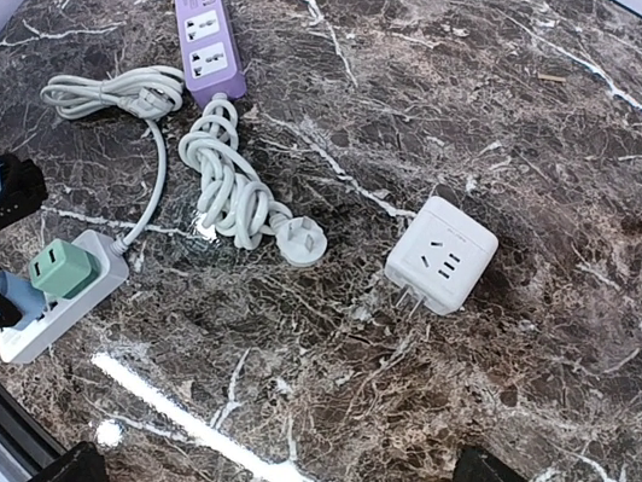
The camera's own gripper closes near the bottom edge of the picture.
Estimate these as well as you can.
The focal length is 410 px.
Input: does the gripper's pointing line pass within 4.3 cm of the plug at <444, 250>
(yes/no)
Output: no
Input: Ignoring left-right and up-down, how far ahead of the fingers along the gripper's pointing direction is the plug at <444, 250>?
Output: 16.4 cm
Input: In gripper-forward terms, how far away is the white power strip at <23, 346> from the tips?
Output: 19.8 cm
Input: Would moving the gripper 20 cm in its pointing direction leave it still before the purple power strip at <209, 51>? (yes/no)
Output: yes
Input: Move the jaws to point at the purple power strip at <209, 51>: how far each way?
Output: left by 6.7 cm and up by 11.5 cm
Input: What's the sideways correction so the jaws line up with the white power strip at <23, 346>?
Output: left by 23.7 cm
